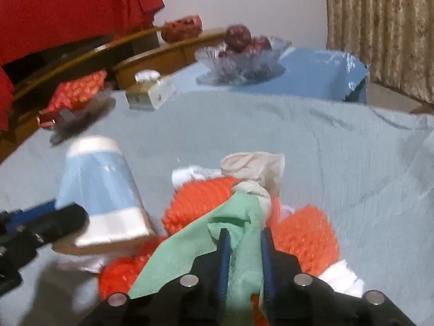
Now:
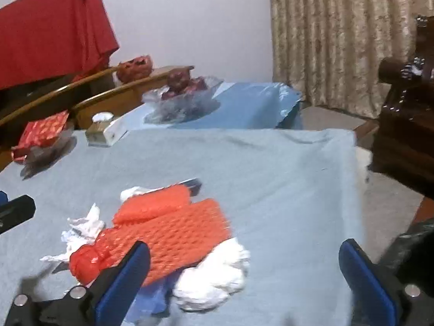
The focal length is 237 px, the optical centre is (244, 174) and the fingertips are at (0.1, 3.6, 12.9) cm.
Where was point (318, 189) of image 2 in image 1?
[430, 193]
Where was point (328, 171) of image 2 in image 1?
out of view
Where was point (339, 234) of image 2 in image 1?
out of view
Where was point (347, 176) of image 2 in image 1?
out of view
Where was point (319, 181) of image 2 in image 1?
[429, 183]
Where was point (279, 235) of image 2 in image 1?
[393, 252]
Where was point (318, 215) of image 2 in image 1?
out of view
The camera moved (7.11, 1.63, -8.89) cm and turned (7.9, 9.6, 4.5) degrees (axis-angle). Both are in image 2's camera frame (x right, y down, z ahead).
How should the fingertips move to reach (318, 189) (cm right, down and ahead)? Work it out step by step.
Same point in image 1: (430, 193)
Lens distortion: too large to triangulate
Estimated depth ≈ 32.7 cm
Right of the camera ≈ 10.6 cm
Down from the camera ≈ 2.1 cm
From the fingertips = (right, down, depth) - fingertips = (10.6, 2.1, 32.7) - (0.1, 3.6, 12.9) = (10.5, -1.5, 19.8) cm
Would closing now pinch that exact spot? no
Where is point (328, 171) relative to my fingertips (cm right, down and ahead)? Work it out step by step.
Same point in image 1: out of view, so can't triangulate
Estimated depth ≈ 34.2 cm
Right of the camera ≈ 12.6 cm
Down from the camera ≈ -0.5 cm
From the fingertips = (right, down, depth) - fingertips = (12.6, -0.5, 34.2) - (0.1, 3.6, 12.9) = (12.5, -4.1, 21.3) cm
Would closing now pinch that exact spot? no
